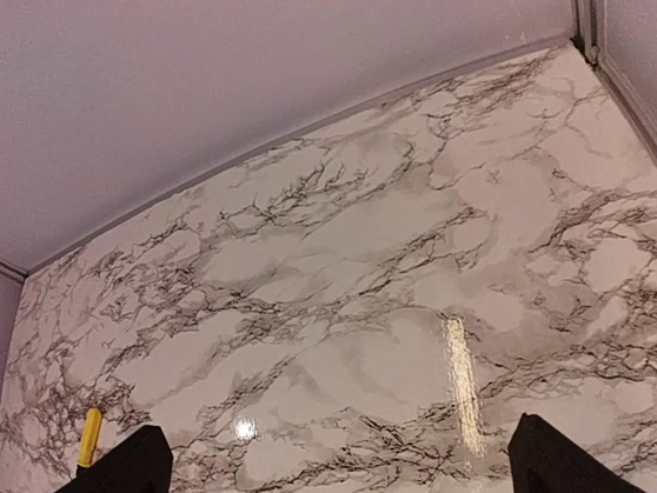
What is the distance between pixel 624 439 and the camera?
0.20 metres

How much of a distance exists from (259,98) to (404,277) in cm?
29.2

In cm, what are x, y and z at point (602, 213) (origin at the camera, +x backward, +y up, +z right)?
(-28.1, 2.7, 22.5)

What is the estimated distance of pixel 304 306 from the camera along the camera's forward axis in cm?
37.8

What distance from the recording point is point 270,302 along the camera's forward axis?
1.309 feet

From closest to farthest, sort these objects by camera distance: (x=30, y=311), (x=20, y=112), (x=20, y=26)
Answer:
(x=20, y=26) → (x=20, y=112) → (x=30, y=311)

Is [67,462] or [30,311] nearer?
[67,462]

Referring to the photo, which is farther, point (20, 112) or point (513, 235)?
point (20, 112)

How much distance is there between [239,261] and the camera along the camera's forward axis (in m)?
0.44

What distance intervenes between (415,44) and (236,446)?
1.517ft

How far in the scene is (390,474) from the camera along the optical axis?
0.27m

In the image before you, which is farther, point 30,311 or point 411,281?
point 30,311

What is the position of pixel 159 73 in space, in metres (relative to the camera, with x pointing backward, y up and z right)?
(-0.430, 0.208, -0.204)

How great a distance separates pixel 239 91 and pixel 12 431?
734 millimetres

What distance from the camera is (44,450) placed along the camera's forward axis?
48.0cm

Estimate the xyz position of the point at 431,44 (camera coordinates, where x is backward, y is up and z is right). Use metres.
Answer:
(-0.415, 0.231, 0.117)

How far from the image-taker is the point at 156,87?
0.45 metres

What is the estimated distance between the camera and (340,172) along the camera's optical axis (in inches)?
17.06

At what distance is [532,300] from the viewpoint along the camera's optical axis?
28.3 centimetres

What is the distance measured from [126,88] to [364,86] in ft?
0.98

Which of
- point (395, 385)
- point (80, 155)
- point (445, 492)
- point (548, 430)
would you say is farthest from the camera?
point (80, 155)

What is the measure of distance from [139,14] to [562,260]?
0.48 m

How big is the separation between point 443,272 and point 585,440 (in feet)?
0.58
